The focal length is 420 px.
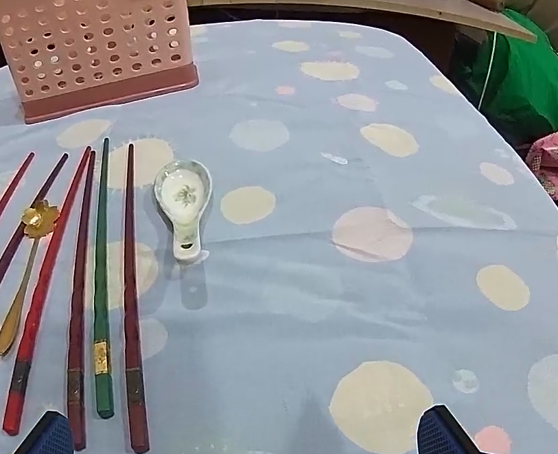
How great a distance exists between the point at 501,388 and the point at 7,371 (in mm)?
254

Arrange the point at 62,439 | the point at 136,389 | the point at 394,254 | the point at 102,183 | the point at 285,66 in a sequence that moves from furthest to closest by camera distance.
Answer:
the point at 285,66, the point at 102,183, the point at 394,254, the point at 136,389, the point at 62,439

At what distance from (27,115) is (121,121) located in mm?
123

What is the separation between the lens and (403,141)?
1.092 ft

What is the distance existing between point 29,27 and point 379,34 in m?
0.460

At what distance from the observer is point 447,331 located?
203 mm

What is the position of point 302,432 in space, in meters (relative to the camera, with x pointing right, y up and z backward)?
(0.011, -0.086, -0.165)

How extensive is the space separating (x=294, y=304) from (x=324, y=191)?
3.71 inches

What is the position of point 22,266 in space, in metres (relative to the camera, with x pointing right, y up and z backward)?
(-0.161, -0.020, -0.234)

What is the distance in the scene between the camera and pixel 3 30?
12.23 inches

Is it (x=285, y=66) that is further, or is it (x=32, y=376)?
(x=285, y=66)

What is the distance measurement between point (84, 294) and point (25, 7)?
0.933 ft

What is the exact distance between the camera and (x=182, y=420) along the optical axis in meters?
0.168

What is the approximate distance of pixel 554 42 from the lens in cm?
106.1

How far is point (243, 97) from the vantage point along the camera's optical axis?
0.383 m

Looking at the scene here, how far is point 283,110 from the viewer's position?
362 millimetres

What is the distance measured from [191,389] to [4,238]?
0.182m

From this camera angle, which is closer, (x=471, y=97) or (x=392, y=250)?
(x=392, y=250)

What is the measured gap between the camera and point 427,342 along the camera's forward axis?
0.652 ft

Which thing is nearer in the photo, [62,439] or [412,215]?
[62,439]

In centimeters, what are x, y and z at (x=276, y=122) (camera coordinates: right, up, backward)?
(-0.1, 8.7, -34.6)

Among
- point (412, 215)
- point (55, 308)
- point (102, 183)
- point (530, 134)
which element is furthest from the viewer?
point (530, 134)

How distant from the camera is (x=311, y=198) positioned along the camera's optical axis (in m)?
0.274
